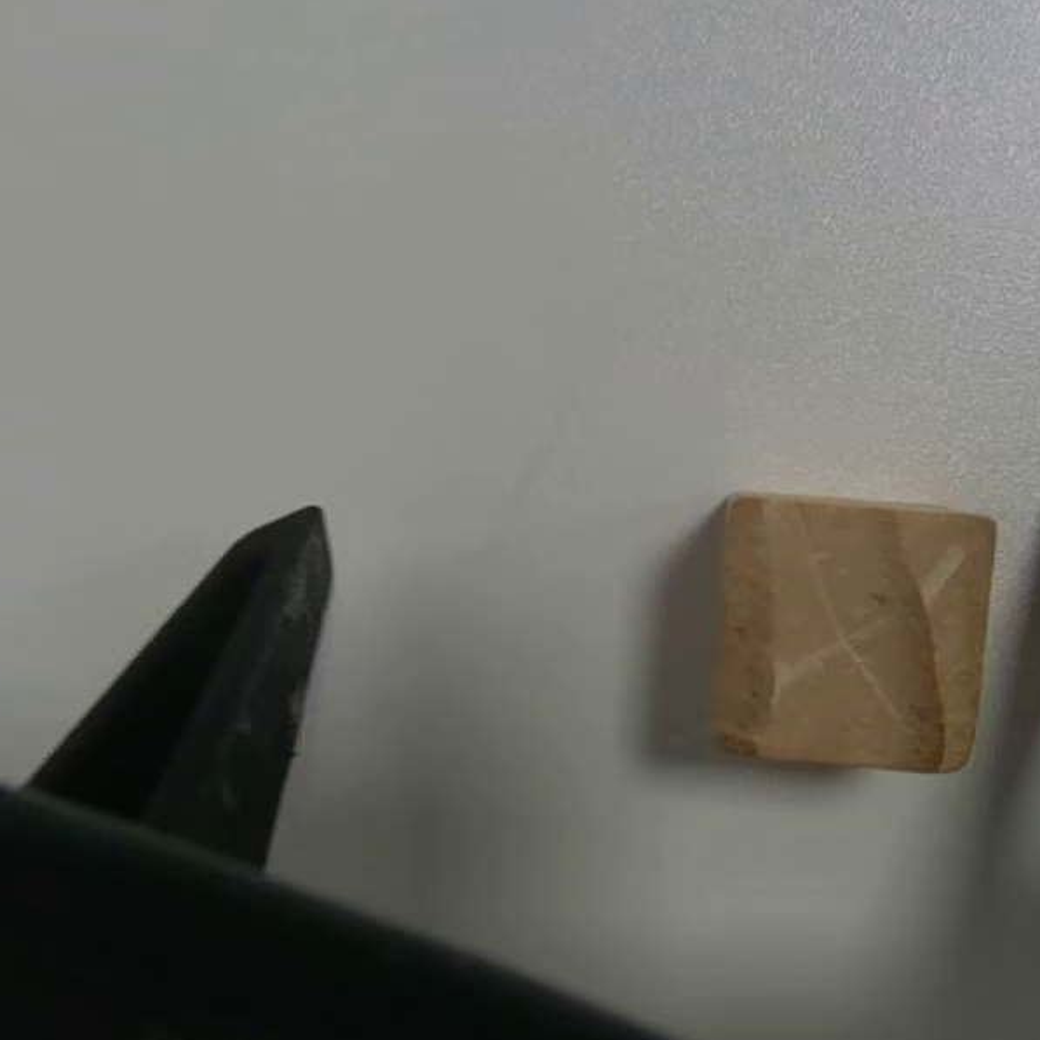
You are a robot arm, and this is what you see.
> Would the cube make it through a 6 centimetres-wide passage?
yes
> So how far away from us is the cube in this picture? No need to be exact.
Roughly 11 centimetres from the viewpoint.
